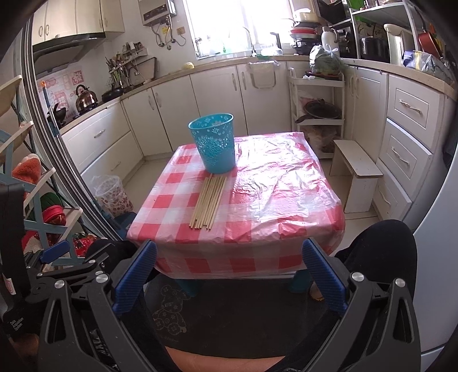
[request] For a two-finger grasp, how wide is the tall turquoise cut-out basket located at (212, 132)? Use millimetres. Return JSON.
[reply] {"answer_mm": 109}
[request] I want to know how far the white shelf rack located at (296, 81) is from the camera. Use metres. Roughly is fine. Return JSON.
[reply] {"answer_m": 0.86}
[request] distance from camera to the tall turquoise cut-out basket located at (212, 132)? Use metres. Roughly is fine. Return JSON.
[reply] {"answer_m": 0.44}
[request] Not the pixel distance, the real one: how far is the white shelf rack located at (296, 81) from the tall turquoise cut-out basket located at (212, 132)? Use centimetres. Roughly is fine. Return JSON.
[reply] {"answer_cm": 79}
